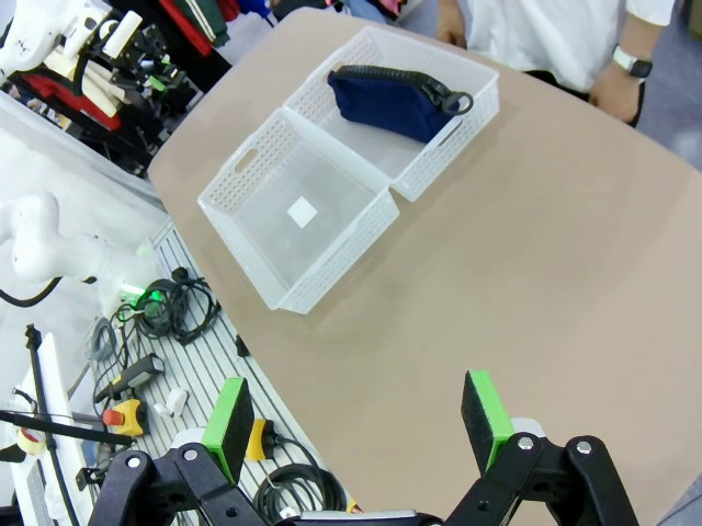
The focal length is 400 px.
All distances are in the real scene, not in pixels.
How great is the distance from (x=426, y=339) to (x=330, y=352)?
0.421 feet

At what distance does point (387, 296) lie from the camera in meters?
0.504

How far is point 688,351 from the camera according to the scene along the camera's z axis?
31.4 cm

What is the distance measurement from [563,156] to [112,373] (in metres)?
1.103

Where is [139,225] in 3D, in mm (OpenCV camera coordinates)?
(-1166, -254, 1983)

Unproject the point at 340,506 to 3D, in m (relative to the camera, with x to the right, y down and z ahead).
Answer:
(-0.017, 0.363, 0.543)

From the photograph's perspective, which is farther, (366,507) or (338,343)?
(338,343)

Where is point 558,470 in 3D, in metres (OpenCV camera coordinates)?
(0.054, 0.052, 0.085)

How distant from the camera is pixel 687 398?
0.978 feet

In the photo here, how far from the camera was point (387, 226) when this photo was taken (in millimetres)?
537

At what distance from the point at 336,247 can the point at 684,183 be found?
45.6 centimetres

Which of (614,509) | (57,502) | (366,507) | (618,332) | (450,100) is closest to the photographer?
(614,509)

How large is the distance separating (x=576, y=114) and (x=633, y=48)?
14.6cm

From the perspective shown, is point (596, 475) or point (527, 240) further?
point (527, 240)

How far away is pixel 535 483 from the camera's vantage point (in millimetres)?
88

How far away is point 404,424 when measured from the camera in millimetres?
437

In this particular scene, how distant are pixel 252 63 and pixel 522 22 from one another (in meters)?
0.647

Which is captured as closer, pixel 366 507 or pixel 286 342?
pixel 366 507

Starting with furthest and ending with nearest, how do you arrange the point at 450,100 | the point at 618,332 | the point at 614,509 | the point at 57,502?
the point at 57,502, the point at 450,100, the point at 618,332, the point at 614,509

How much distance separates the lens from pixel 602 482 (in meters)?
0.073

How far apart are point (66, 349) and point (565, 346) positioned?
236.6 cm

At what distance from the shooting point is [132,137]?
2.114 metres

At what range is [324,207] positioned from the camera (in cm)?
60.1
